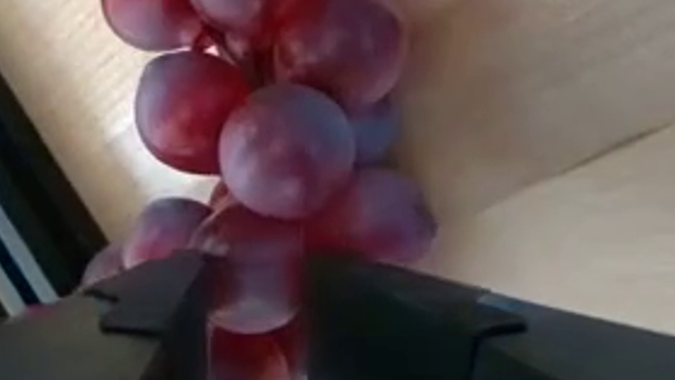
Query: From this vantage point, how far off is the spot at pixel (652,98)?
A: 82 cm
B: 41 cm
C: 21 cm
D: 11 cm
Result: D
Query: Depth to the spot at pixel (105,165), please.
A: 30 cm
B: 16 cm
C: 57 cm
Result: B
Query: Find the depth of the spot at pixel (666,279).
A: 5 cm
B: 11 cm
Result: B
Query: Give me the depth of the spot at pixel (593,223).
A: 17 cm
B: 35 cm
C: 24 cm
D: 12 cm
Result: D
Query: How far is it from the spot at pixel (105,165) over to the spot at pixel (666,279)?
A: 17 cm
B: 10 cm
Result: B
